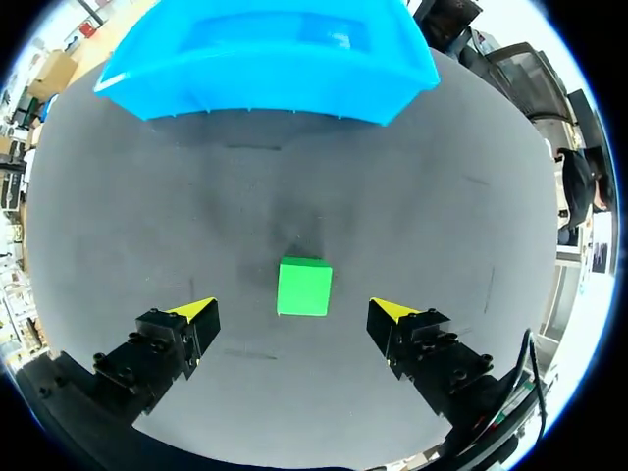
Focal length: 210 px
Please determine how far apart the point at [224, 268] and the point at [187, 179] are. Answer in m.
0.070 m
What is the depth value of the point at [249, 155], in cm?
13.4 cm
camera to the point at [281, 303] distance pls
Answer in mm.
109 mm
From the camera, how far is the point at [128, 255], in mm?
130 mm
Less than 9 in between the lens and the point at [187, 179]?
yep
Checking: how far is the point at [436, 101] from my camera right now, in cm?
14.0 cm
